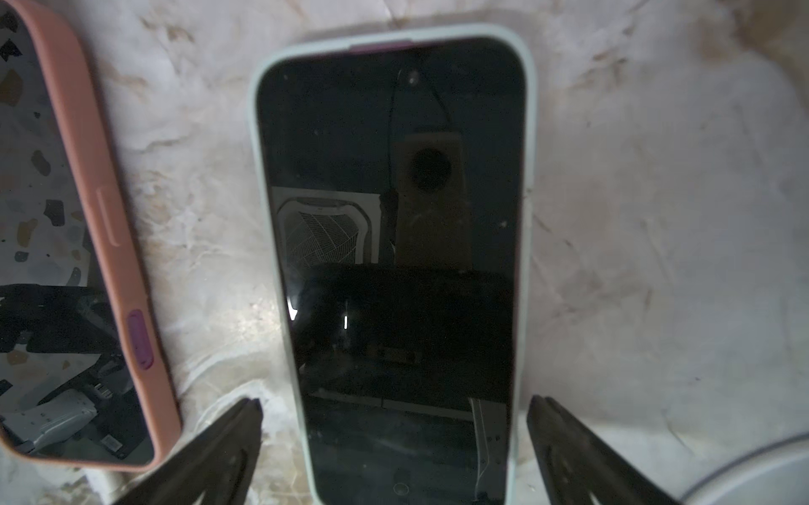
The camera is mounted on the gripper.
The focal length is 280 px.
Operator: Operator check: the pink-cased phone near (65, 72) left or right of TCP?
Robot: left
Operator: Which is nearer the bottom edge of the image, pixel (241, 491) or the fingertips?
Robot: pixel (241, 491)
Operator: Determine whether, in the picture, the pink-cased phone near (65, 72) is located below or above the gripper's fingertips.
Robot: above
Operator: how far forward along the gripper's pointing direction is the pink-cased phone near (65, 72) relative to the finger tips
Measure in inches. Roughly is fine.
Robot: 1
